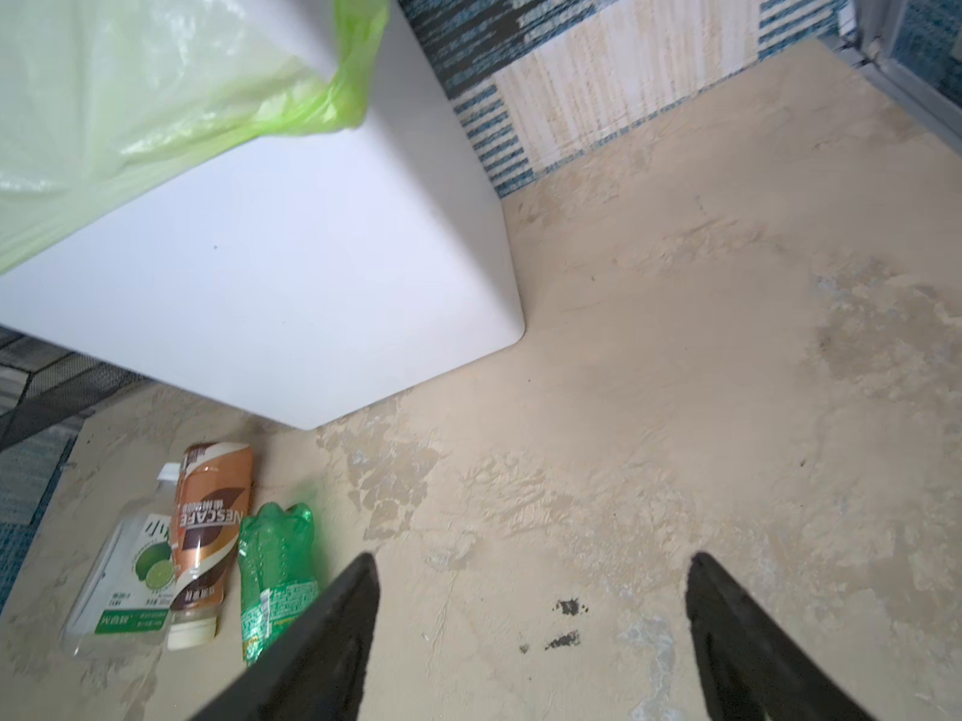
Which side should I shove the green bottle at 276,536 from, left or right, so it slides out of the frame across the closer side edge?
Answer:
Right.
If the camera had to face away from the green bottle at 276,536, which way would it rotate, left or right?
Answer:
Right.
